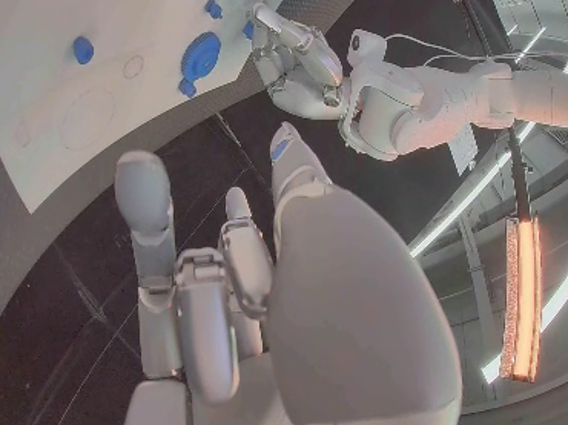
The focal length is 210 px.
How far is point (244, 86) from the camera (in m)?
0.479
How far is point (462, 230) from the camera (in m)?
2.181
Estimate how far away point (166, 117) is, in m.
0.282
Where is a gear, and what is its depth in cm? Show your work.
Location: (198, 60)
Edges: (188, 81), (213, 33)
Size in pixels = √((213 - 188)² + (81 - 33)²) = 54 px
True size ≈ 6.1 cm
Depth = focal length × true size / size in pixels = 210 × 6.1 / 54 = 23.7 cm
